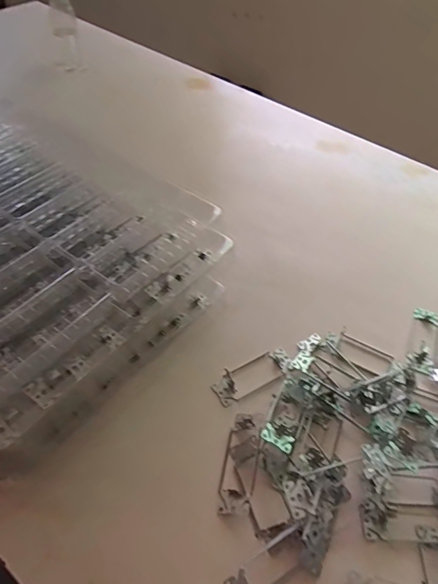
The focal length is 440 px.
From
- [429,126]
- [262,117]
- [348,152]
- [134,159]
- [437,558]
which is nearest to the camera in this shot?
[437,558]

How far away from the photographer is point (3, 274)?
460 mm

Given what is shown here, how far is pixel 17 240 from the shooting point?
0.513 meters

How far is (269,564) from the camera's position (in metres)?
0.400

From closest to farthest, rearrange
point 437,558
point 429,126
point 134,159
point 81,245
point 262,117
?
point 437,558
point 81,245
point 134,159
point 262,117
point 429,126

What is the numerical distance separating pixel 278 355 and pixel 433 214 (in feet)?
1.335

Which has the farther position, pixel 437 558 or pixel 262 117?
pixel 262 117

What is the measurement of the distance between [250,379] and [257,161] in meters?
0.500

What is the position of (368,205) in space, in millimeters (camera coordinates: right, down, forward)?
(256, -148, 751)

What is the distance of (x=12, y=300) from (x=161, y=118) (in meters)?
0.456

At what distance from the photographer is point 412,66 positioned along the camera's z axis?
1205 millimetres

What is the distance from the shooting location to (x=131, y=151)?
766 mm

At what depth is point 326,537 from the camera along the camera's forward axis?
1.362 feet

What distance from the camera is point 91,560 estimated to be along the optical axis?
41.6 centimetres

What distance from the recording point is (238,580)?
375 millimetres

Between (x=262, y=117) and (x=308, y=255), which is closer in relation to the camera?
(x=308, y=255)

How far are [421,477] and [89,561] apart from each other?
0.339 metres

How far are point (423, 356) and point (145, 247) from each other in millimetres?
374

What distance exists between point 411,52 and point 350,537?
121.7 centimetres

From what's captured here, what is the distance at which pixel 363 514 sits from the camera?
1.413ft

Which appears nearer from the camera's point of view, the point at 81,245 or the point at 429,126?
the point at 81,245

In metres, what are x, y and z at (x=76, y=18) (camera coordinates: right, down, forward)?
(-0.344, -0.659, 1.058)

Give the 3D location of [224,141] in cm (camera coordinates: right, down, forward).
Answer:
(1.1, -30.2, 88.1)
